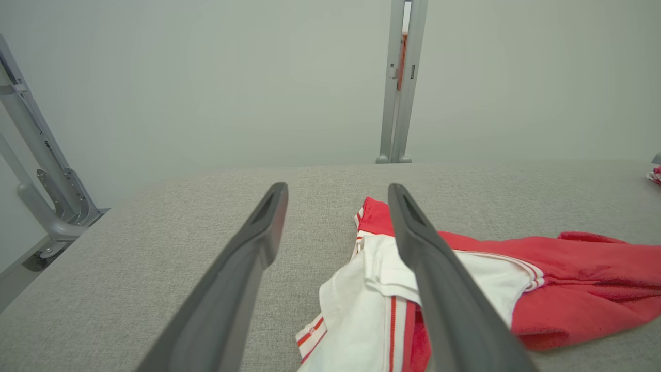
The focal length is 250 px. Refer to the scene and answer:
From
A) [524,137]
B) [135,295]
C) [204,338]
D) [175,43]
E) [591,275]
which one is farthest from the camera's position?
[524,137]

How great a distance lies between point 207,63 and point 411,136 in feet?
1.95

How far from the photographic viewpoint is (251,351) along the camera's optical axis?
196mm

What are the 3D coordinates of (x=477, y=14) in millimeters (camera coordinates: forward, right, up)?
(591, 352, 391)

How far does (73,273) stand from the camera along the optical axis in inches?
10.58

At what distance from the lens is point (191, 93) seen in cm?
67.6

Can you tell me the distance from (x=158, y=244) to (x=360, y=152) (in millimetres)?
589

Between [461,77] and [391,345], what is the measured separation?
2.299ft

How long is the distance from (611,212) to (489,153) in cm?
48.0

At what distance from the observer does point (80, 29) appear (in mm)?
584

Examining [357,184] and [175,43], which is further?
[175,43]

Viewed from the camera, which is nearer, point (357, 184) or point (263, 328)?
point (263, 328)

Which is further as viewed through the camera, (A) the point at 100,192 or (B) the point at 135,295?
(A) the point at 100,192

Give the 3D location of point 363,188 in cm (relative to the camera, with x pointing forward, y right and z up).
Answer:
(38.4, 4.9, -1.7)

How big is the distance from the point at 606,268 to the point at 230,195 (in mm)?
429

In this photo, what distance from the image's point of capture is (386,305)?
0.538ft

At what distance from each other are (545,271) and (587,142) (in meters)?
0.88

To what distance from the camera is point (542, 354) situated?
0.19 meters

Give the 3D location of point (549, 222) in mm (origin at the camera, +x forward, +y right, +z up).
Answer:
(307, 273, -57)

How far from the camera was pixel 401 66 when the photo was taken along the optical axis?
657 millimetres

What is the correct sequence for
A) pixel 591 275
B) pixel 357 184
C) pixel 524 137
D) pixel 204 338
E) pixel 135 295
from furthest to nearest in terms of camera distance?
pixel 524 137 > pixel 357 184 > pixel 135 295 > pixel 591 275 > pixel 204 338

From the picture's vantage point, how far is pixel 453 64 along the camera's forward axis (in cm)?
64.8

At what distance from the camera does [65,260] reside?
29.1 centimetres
